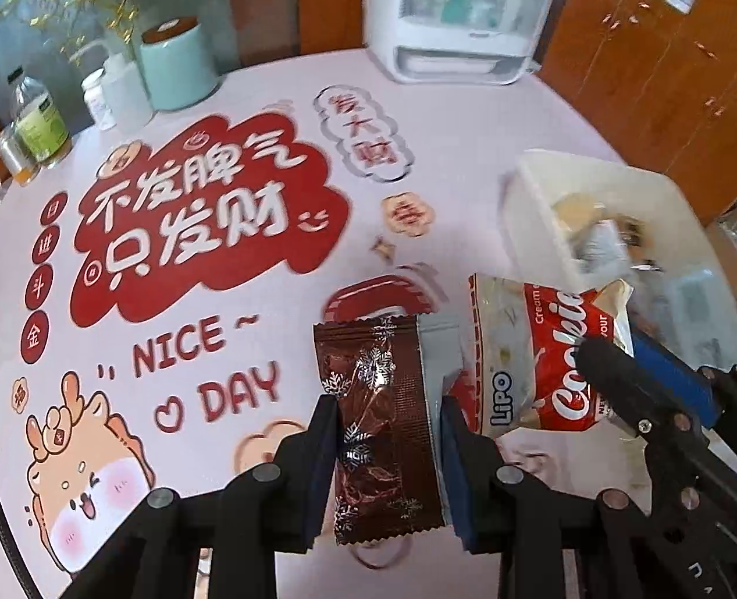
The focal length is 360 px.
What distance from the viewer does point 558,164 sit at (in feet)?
0.940

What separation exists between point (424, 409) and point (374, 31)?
550 mm

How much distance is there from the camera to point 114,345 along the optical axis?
0.877ft

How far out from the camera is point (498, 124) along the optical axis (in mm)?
440

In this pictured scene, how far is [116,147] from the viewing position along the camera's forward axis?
1.298ft

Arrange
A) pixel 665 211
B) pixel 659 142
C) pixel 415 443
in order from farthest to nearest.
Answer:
pixel 659 142 > pixel 665 211 > pixel 415 443

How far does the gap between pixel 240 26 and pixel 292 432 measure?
2.085 feet

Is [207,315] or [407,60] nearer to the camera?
[207,315]

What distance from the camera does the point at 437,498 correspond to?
0.097 meters

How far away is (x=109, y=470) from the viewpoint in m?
0.217

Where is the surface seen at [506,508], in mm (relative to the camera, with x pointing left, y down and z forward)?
(-30, 45, 63)

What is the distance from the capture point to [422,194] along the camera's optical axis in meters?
0.362

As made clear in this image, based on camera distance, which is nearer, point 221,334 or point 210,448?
point 210,448

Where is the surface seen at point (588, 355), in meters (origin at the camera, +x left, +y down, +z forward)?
(-0.078, 0.019, 0.108)

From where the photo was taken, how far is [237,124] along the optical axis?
0.411 metres

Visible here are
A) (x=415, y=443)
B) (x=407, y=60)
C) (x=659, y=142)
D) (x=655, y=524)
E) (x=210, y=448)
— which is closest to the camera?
(x=655, y=524)

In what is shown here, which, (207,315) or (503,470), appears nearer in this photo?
(503,470)

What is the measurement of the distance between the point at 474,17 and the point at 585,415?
543 millimetres

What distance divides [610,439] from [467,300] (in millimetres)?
185

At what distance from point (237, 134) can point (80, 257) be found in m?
0.244

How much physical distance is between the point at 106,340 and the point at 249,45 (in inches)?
21.48

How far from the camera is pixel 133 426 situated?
0.779 ft

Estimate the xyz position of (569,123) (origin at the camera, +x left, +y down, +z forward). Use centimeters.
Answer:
(-32.5, -29.5, 46.9)
